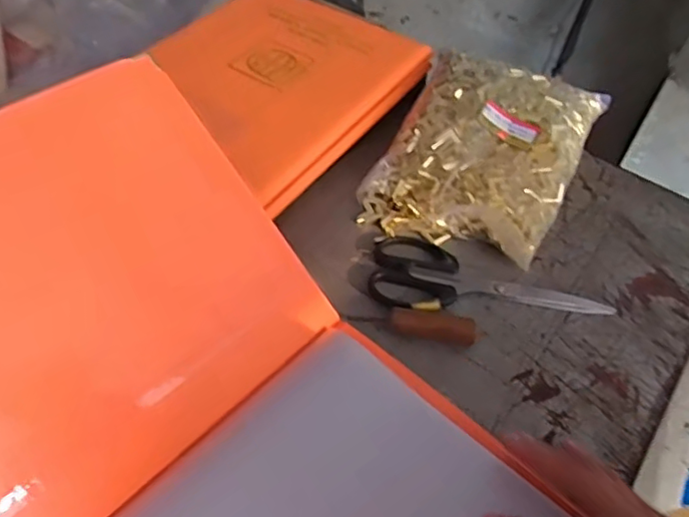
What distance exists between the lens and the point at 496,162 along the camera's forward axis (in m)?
0.523

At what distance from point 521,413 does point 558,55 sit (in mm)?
739

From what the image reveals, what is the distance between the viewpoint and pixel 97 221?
1.364ft

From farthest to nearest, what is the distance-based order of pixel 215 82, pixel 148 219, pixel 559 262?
pixel 215 82
pixel 559 262
pixel 148 219

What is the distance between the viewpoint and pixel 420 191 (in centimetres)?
53.0

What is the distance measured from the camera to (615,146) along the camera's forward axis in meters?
0.976

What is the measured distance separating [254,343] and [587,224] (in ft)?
1.043

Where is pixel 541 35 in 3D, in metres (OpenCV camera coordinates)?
(0.338, -0.383, 1.001)

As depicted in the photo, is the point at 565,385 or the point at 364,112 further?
the point at 364,112

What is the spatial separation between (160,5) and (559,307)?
1.788 ft

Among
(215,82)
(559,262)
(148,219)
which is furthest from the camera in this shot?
(215,82)

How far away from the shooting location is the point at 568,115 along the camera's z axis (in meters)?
0.554

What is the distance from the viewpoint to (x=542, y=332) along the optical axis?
1.496 feet

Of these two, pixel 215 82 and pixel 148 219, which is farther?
pixel 215 82

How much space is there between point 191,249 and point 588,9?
75.0 cm

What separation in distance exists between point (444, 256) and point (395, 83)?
18.9 cm

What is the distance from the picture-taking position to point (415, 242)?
502 mm

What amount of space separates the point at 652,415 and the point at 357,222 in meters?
0.277

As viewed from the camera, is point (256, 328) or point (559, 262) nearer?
point (256, 328)

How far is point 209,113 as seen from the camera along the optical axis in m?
0.540

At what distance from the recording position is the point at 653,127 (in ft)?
2.678

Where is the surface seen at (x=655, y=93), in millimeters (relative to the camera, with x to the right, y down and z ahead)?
(432, -229, 806)

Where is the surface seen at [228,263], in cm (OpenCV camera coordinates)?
(-8.6, 0.3, 43.7)
